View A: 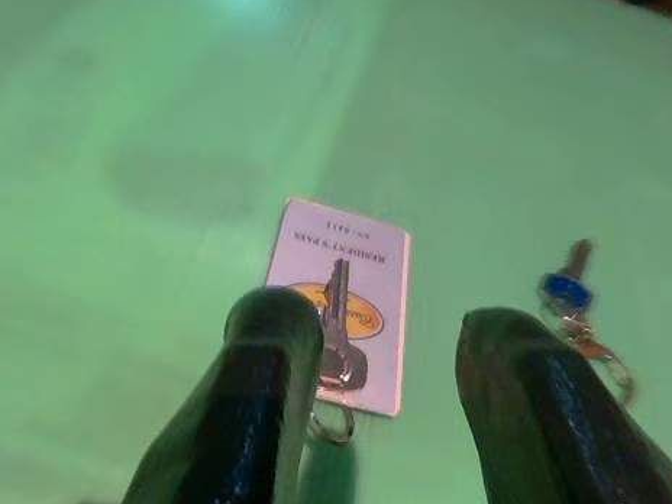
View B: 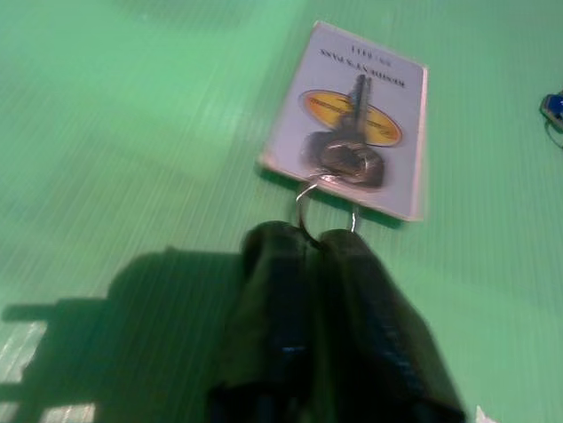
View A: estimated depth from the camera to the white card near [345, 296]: 21.0cm
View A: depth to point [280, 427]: 6.9cm
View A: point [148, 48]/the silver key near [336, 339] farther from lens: Point [148, 48]
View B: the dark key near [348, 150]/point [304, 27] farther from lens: Point [304, 27]
